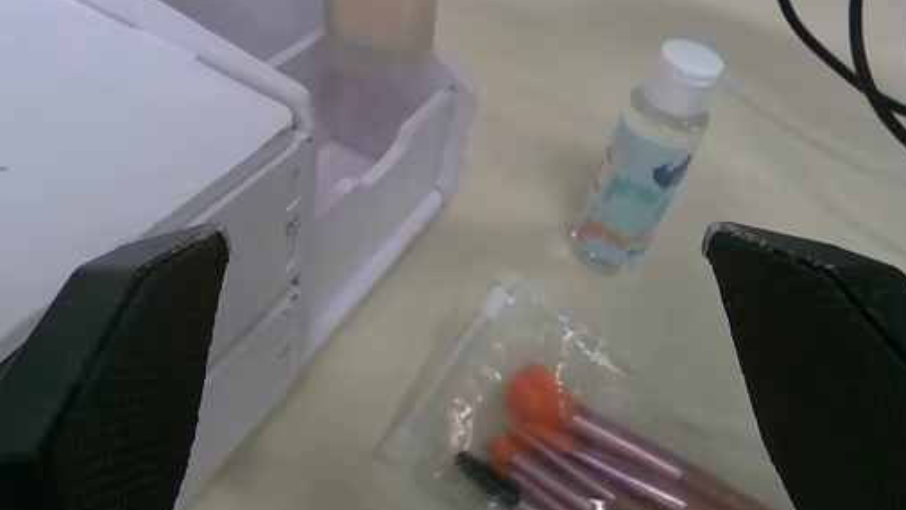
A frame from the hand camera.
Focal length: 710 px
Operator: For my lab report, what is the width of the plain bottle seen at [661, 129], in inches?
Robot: Roughly 1.2 in
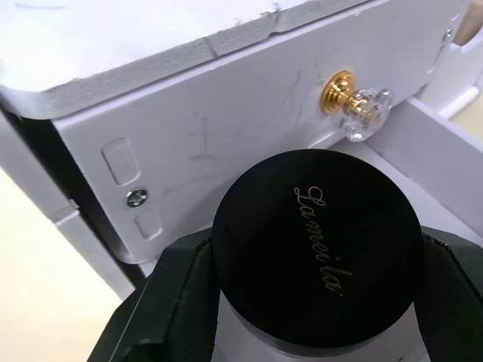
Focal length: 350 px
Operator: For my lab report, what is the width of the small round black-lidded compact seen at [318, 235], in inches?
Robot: Roughly 2.0 in
